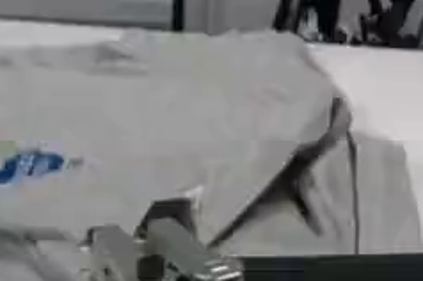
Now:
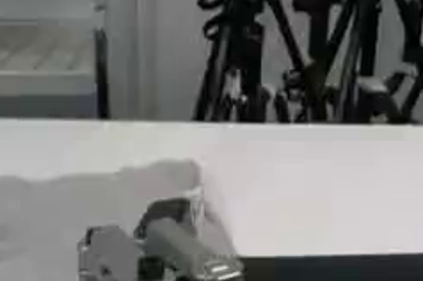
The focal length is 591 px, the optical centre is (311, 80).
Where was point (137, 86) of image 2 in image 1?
[205, 27]
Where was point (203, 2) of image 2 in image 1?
out of view
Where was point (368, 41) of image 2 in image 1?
out of view
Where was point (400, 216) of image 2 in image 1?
out of view
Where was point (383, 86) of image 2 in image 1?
out of view
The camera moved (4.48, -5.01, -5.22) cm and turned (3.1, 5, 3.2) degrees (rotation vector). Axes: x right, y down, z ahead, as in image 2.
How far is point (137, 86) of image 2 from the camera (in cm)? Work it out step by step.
Match in image 1: (205, 27)
Lens distortion: small
Without the rotation = (205, 27) rotated by (-3.1, -5, -3.2) degrees = (149, 66)
Parallax in y = 66 - 86 = -20 px
Pixels from centre = 66 - 80 = -14 px
Depth = (focal length * move down - pixels from centre * move ahead) / parallax = (591 * (-5.01) - (-14) * (-5.22)) / (-20) = (-2960.91 - 73.08) / (-20) = -3033.99 / (-20) = 151.7 cm
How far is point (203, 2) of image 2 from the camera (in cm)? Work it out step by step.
Match in image 1: out of view, so can't triangulate
Estimated depth ≈ 130.1 cm
